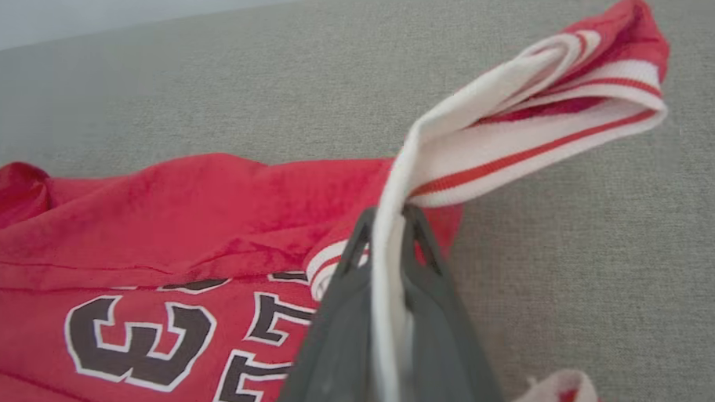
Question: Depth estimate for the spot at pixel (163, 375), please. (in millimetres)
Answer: 182 millimetres.

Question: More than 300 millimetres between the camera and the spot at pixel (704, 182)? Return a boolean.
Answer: False

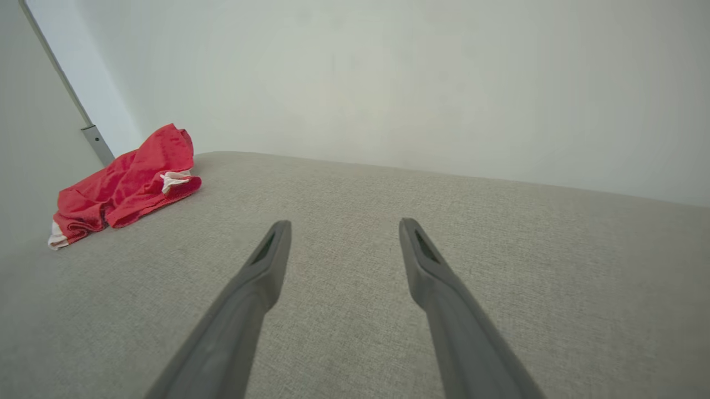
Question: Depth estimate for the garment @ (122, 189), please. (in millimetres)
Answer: 364 millimetres.

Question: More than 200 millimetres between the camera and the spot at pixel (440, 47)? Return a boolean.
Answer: True

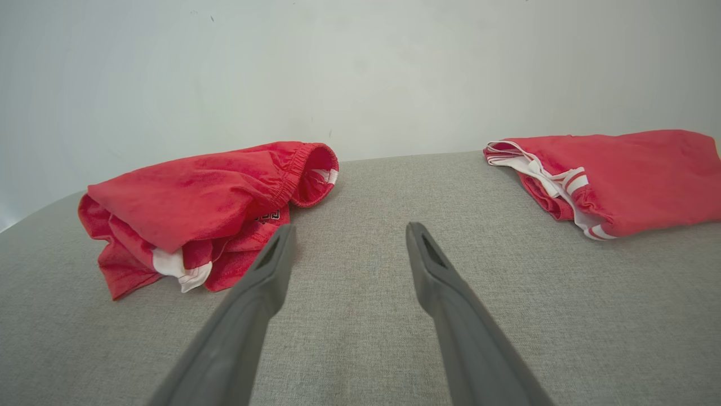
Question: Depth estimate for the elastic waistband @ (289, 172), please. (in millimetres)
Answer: 289 millimetres.

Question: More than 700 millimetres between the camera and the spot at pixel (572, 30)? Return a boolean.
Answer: False

